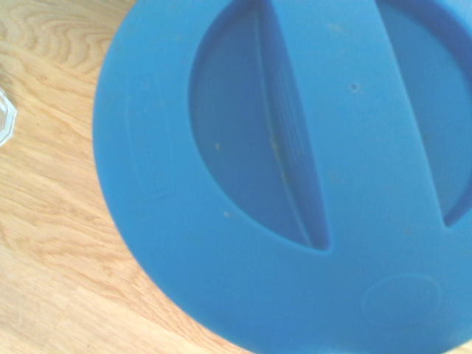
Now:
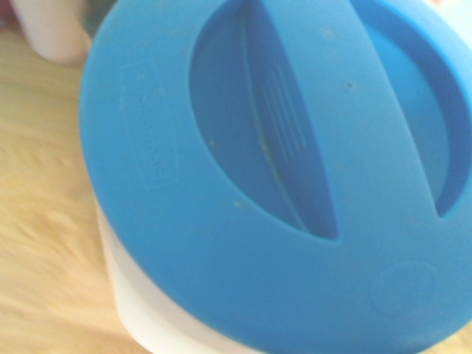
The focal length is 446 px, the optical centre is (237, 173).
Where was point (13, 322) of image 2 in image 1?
[82, 228]
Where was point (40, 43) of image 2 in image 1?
out of view
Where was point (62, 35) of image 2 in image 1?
out of view
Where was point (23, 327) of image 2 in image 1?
[90, 233]
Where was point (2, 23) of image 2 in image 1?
out of view
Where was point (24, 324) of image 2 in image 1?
[92, 231]
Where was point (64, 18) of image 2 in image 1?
out of view
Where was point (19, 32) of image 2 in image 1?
out of view
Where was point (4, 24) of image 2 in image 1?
out of view
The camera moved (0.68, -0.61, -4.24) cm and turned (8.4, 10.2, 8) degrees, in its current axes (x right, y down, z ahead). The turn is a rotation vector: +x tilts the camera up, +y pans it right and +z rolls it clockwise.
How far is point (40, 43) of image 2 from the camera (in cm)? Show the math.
Match in image 1: out of view, so can't triangulate
Estimated depth ~ 45.8 cm
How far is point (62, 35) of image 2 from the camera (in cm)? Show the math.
Match in image 1: out of view, so can't triangulate
Estimated depth ~ 44.8 cm
